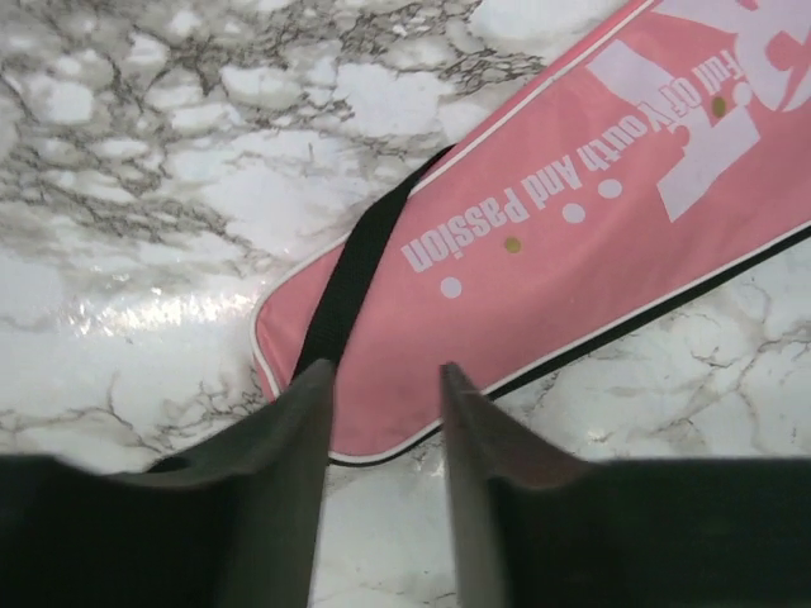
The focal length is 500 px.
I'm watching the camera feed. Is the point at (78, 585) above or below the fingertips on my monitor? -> In the photo, the point at (78, 585) is below the fingertips.
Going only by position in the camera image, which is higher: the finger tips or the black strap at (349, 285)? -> In the camera image, the black strap at (349, 285) appears higher than the finger tips.
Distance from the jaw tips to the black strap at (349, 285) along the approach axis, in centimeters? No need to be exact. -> The black strap at (349, 285): 8 cm.
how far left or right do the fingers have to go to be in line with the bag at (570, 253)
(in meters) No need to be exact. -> Roughly 0.09 m right for the bag at (570, 253).
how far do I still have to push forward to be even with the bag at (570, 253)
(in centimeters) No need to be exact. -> It's 10 cm.
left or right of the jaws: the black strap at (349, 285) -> Confirmed: left.
